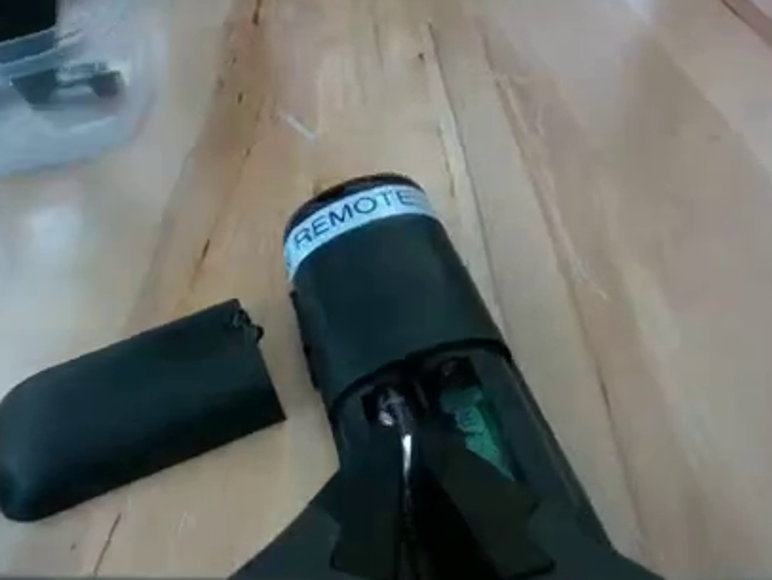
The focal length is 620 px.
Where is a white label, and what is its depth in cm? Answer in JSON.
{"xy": [392, 200], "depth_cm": 15.8}
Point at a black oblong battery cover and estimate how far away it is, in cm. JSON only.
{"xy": [160, 396], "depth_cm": 14.5}
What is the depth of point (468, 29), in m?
0.280
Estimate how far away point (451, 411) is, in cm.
12.5
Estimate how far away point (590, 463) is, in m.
0.129
